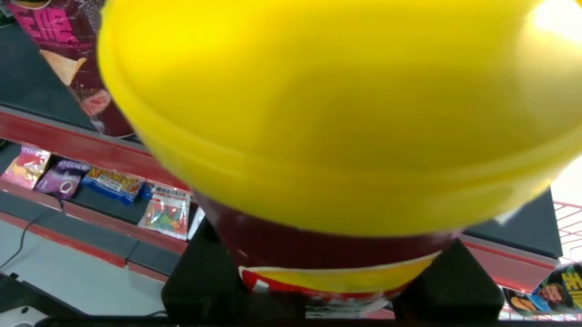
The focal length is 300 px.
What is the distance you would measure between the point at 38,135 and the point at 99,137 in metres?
0.09

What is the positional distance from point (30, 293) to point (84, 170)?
48.4cm

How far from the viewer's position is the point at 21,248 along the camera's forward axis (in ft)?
3.83

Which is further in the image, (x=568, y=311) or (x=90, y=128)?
(x=568, y=311)

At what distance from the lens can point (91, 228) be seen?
3.710 ft

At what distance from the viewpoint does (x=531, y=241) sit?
26.0cm

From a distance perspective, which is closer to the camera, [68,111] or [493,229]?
[493,229]

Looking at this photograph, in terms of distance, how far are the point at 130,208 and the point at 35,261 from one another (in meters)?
0.74

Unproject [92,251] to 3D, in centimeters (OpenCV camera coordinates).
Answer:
(-72.8, 32.4, 110.5)

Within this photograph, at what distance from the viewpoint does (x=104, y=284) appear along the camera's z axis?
42.85 inches

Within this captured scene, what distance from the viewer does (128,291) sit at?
107.5cm

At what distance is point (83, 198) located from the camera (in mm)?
767

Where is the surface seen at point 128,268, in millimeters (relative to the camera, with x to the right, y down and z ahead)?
(-589, 385, 1098)

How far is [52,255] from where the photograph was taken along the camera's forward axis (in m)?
1.15

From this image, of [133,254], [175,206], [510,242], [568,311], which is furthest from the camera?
[133,254]

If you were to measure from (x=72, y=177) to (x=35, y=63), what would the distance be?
0.46 meters

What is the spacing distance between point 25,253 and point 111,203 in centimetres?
74.1

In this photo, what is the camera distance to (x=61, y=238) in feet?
3.71

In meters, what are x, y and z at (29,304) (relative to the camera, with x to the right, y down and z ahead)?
(-0.327, 0.178, 0.378)

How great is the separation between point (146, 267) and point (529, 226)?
1.12 m

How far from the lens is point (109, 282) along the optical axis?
1091mm

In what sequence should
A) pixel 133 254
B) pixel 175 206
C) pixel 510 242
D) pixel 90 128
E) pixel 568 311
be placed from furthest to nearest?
1. pixel 133 254
2. pixel 175 206
3. pixel 568 311
4. pixel 90 128
5. pixel 510 242

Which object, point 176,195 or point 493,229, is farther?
point 176,195
